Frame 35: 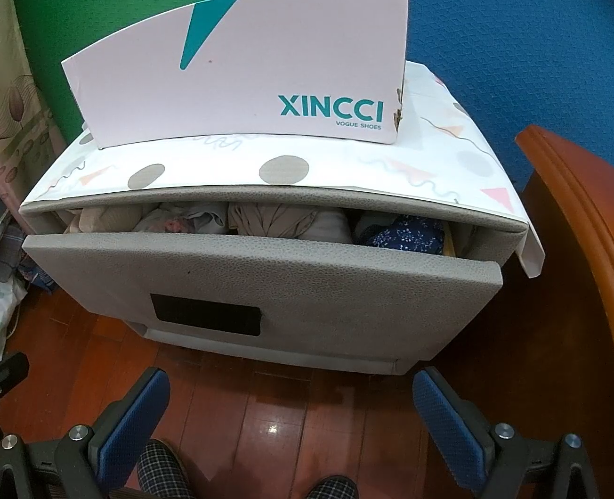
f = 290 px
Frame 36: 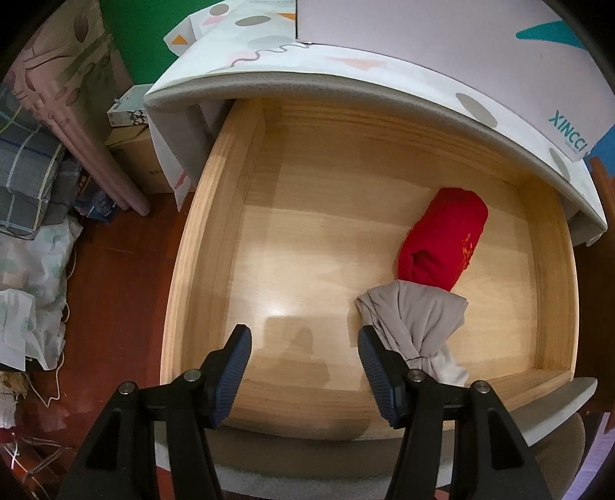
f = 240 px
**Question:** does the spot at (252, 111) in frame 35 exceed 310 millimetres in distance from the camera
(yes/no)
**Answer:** No.

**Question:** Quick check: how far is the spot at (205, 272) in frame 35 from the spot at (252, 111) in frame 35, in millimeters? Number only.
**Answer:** 113

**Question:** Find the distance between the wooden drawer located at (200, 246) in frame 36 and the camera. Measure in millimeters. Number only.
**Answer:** 143

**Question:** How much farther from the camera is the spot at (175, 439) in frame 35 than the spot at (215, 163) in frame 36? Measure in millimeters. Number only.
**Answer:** 288

